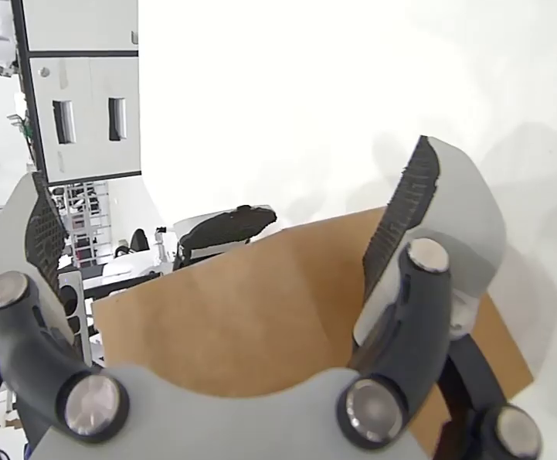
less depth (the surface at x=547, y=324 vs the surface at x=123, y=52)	surface at x=547, y=324
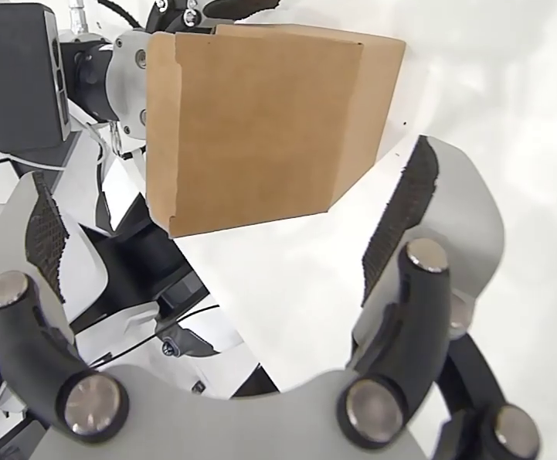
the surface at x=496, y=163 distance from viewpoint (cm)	21.3
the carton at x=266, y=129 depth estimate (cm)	14.3
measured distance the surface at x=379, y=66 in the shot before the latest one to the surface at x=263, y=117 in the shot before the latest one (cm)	12.7
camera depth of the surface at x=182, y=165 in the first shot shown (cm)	50.0
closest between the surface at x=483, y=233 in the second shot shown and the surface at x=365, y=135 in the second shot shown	surface at x=483, y=233 in the second shot shown
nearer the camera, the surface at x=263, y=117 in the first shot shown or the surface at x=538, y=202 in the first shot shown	surface at x=538, y=202 in the first shot shown
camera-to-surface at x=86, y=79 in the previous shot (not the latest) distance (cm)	82.7
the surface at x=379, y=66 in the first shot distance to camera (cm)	18.0
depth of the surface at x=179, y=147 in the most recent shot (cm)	12.9
